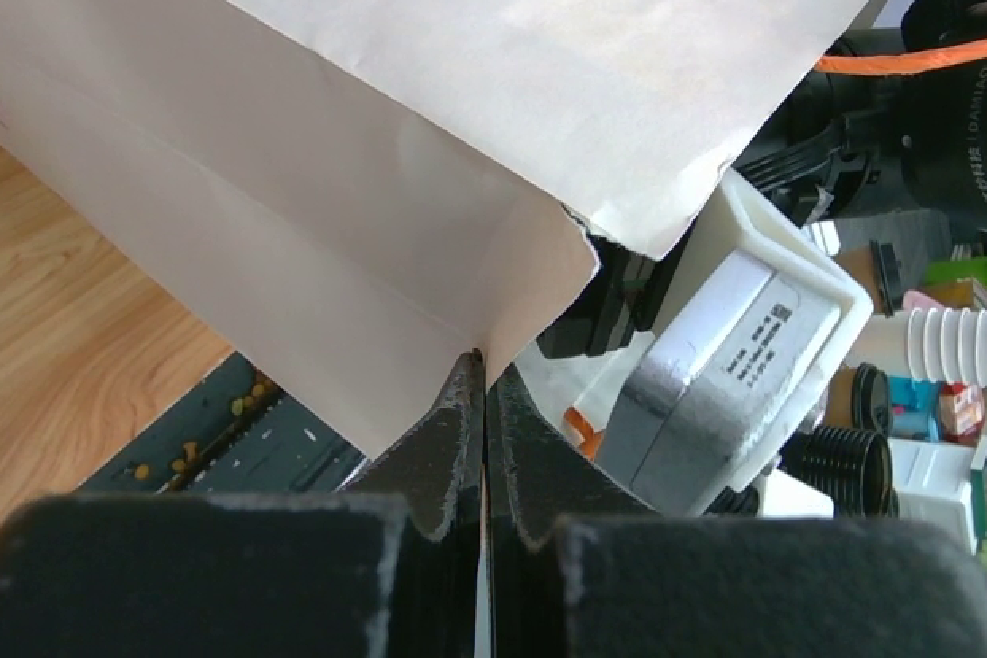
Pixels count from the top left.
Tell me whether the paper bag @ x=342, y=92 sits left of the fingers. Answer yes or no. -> Yes.
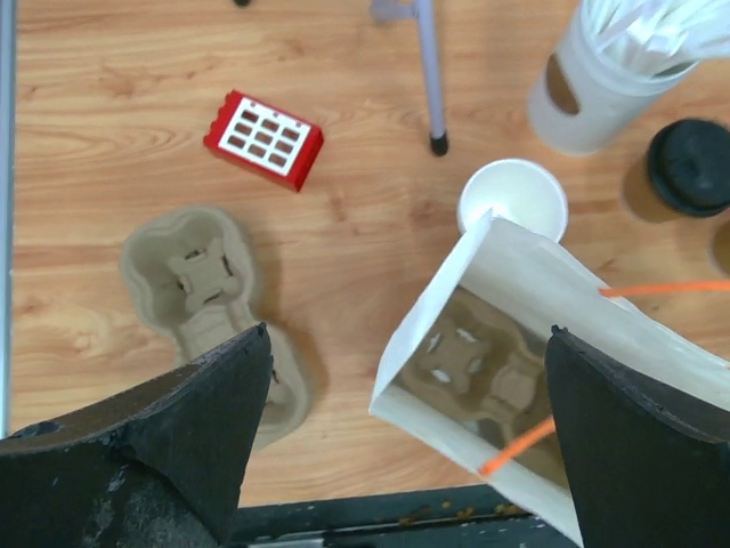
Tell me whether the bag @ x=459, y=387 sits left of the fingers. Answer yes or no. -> No.
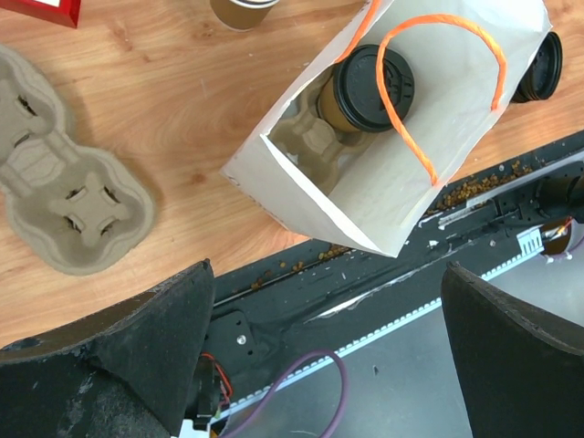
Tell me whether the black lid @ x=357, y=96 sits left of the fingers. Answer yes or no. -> No.
